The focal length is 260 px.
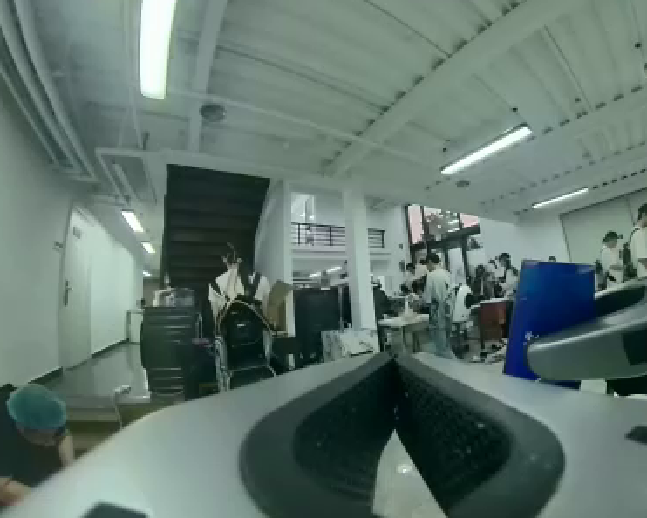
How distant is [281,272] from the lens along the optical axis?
3.383 metres

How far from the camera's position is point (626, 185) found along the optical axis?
280.9 centimetres

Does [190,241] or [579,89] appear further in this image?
[190,241]

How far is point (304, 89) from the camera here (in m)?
2.135

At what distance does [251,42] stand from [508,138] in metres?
2.562

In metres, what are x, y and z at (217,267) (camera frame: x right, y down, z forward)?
(-1.724, 0.157, 4.357)

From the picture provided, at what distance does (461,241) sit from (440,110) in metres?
3.090

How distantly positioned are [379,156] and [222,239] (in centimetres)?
268.1

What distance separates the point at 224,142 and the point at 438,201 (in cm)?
341.3

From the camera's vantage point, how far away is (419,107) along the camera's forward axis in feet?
6.539

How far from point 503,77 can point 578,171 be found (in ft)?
10.844

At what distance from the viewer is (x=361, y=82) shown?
2.020 m

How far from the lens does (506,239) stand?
4.571m

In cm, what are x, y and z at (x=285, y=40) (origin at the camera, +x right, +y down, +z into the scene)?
(-37.1, -158.6, 162.3)

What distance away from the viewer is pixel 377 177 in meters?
3.852

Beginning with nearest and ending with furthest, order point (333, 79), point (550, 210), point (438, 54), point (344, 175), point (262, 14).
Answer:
point (262, 14)
point (438, 54)
point (333, 79)
point (344, 175)
point (550, 210)

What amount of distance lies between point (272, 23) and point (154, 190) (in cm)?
270.9

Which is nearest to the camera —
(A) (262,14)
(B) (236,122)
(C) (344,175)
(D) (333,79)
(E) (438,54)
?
(A) (262,14)

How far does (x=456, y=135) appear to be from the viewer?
2691 mm

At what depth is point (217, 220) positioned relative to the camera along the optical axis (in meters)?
4.013

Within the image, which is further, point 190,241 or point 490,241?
point 490,241

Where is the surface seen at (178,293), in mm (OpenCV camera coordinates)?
(-2001, 500, 3634)

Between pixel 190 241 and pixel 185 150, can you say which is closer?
pixel 185 150
